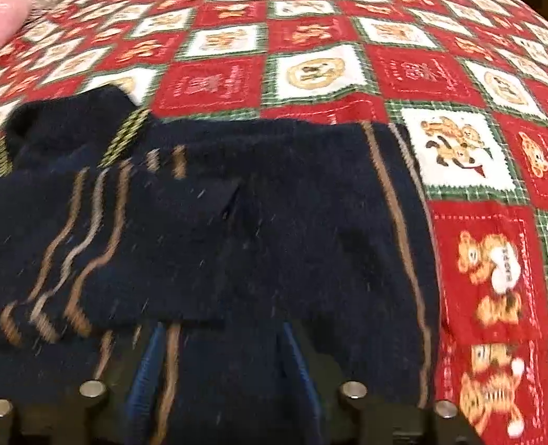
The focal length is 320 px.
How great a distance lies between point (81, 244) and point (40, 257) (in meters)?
0.03

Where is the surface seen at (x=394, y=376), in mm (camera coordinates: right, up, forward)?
(47, -56, 105)

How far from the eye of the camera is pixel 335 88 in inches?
9.24

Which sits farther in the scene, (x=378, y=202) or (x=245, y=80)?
(x=245, y=80)

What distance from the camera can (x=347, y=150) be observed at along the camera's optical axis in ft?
0.53

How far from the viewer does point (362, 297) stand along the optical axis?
12.1 centimetres

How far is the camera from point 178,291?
0.13m

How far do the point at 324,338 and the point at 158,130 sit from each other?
0.16 m

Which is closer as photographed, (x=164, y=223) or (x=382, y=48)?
(x=164, y=223)

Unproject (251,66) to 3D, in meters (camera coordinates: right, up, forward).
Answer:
(-0.016, 0.144, 0.273)

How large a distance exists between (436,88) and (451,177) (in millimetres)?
99

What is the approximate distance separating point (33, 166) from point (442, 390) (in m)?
0.29

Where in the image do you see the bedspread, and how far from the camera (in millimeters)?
[322,35], 296 millimeters

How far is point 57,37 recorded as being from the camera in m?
0.43

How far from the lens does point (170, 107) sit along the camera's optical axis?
24.6 cm

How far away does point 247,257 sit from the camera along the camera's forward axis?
0.14 meters

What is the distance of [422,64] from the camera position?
0.822 feet

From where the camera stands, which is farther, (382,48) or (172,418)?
(382,48)
